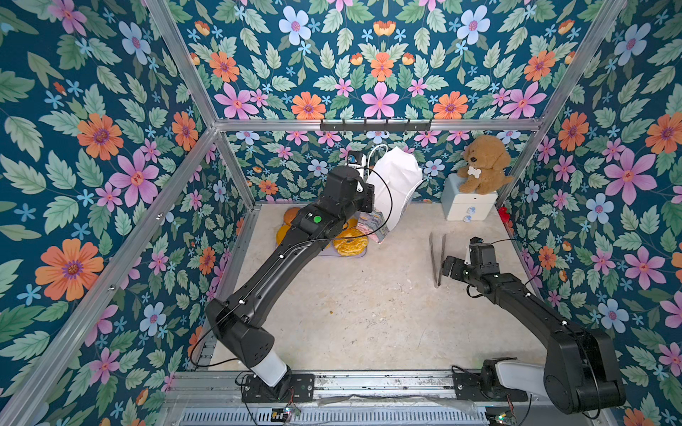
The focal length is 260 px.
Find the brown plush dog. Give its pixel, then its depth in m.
(487, 165), 0.931 m
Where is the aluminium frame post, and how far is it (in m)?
(523, 176), 1.092 m
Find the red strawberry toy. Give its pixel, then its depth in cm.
(503, 213), 119.9 cm
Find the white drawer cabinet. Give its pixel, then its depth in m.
(458, 206), 1.085 m
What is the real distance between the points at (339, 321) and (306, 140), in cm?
69.0
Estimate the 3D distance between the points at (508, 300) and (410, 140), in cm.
68.3
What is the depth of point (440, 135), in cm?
101.0
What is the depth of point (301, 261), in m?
0.47
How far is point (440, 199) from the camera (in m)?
1.24
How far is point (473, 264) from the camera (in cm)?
72.4
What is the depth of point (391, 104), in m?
0.91
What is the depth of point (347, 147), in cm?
104.9
